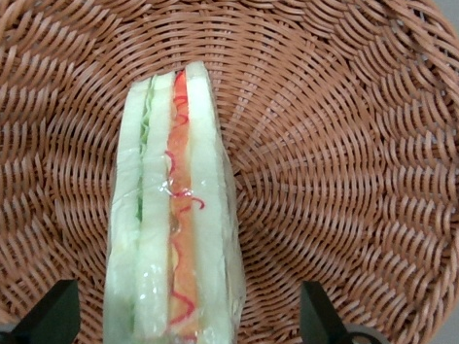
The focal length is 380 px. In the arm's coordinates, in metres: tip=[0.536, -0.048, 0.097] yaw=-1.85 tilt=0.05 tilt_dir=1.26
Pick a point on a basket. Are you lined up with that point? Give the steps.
Basket: pixel (365, 131)
Where the gripper would land: (192, 287)
Gap right in the picture ≈ 0.098 m
Gap up in the picture ≈ 0.061 m
Picture right, in the arm's axes = (cos(yaw), sin(yaw)) = (cos(-1.85), sin(-1.85)) = (-0.276, -0.961)
Picture up, in the arm's axes = (-sin(yaw), cos(yaw)) = (0.961, -0.276)
Move = gap right × picture right + gap up × picture up = 0.098 × (-0.276, -0.961) + 0.061 × (0.961, -0.276) = (0.032, -0.111) m
Target = tip + move = (0.536, -0.048) + (0.032, -0.111) = (0.568, -0.159) m
Length of the move = √(0.032² + (-0.111)²) = 0.116 m
Lined up (within 0.02 m)? 0.116 ≥ 0.02, so no
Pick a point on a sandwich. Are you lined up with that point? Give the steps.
Sandwich: pixel (172, 239)
Where the gripper would land: (192, 287)
Gap right in the picture ≈ -0.007 m
Gap up in the picture ≈ 0.025 m
Picture right, in the arm's axes = (cos(yaw), sin(yaw)) = (cos(-1.85), sin(-1.85)) = (-0.276, -0.961)
Picture up, in the arm's axes = (-sin(yaw), cos(yaw)) = (0.961, -0.276)
Move = gap right × picture right + gap up × picture up = -0.007 × (-0.276, -0.961) + 0.025 × (0.961, -0.276) = (0.026, 0.000) m
Target = tip + move = (0.536, -0.048) + (0.026, 0.000) = (0.562, -0.048) m
Length of the move = √(0.026² + 0.000²) = 0.026 m
Lined up (within 0.02 m)? 0.026 ≥ 0.02, so no
